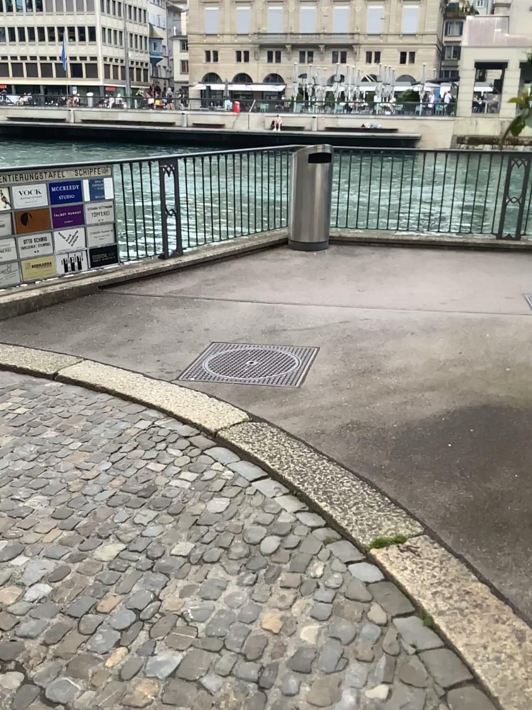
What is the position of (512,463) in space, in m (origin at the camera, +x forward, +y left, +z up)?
(3.36, -1.18, -0.51)

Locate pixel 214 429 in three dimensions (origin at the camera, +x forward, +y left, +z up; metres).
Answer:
(3.90, 0.28, -0.41)

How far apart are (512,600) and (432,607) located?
0.93 ft

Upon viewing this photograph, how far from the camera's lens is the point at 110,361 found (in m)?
4.90

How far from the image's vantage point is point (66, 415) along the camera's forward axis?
4.12 meters

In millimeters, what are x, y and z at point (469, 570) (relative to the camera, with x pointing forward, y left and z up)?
(2603, -751, -794)

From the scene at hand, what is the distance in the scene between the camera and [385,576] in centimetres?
258

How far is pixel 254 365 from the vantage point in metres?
4.72

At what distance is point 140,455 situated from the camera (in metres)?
3.60

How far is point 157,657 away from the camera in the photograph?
2.20 m

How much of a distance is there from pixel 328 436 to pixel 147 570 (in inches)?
54.3

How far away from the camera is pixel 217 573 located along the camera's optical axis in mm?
2629

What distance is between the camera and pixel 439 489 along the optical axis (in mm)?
3158

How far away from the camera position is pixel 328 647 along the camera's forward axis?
2.23 metres

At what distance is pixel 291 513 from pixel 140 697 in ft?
3.80
